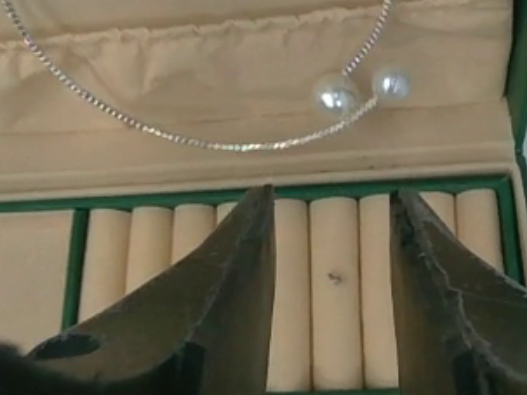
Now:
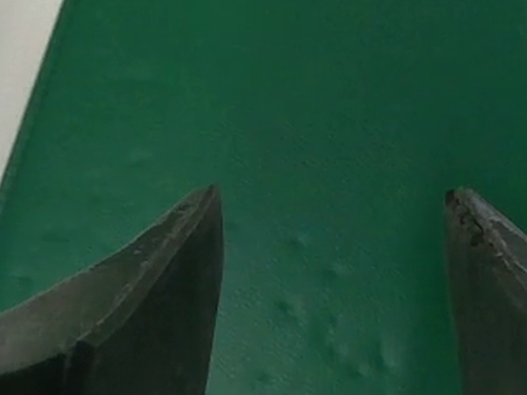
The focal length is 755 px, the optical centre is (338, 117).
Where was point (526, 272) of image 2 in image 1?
on the gripper
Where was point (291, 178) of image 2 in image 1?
out of view
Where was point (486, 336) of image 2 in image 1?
on the gripper
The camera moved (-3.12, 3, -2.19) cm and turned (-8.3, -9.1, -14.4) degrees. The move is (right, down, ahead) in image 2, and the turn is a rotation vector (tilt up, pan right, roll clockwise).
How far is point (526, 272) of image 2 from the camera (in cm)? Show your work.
Match in image 1: it moves with the camera, so can't triangulate
Depth by eye ≈ 9.8 cm
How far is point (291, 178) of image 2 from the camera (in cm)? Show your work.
Match in image 1: out of view, so can't triangulate
Depth by eye ≈ 24.2 cm
